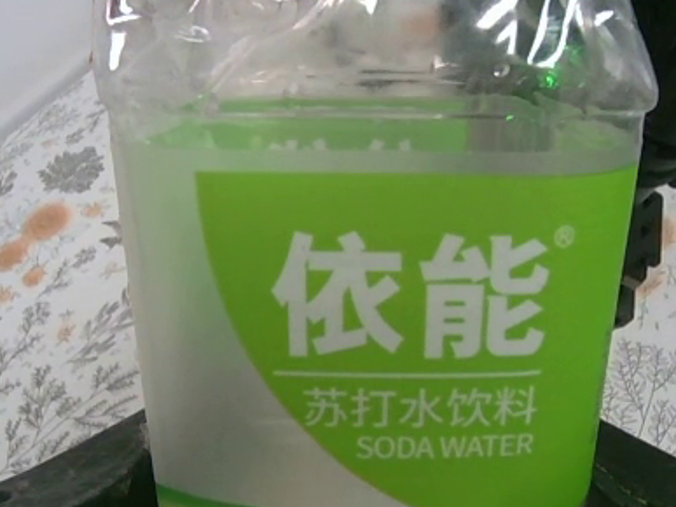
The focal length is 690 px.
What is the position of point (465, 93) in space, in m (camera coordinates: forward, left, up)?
(0.063, -0.012, 0.015)

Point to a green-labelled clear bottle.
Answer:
(372, 303)

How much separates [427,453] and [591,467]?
2.7cm

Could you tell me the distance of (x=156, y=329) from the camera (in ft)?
0.23

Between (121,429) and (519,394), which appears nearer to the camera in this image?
(519,394)

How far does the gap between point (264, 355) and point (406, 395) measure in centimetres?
1.4

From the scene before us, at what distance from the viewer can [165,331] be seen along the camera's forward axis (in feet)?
0.23

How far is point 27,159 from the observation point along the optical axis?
0.65 m

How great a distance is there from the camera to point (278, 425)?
67 mm

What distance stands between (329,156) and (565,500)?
0.05 metres

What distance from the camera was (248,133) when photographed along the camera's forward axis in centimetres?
6.2

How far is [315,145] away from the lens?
6.2cm

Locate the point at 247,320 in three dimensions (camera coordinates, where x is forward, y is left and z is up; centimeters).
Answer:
(6.5, 0.9, -0.6)

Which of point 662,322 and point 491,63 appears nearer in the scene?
point 491,63

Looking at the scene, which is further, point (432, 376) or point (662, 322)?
point (662, 322)

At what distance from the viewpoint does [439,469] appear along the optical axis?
0.07 m

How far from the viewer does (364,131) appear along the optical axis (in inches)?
2.43
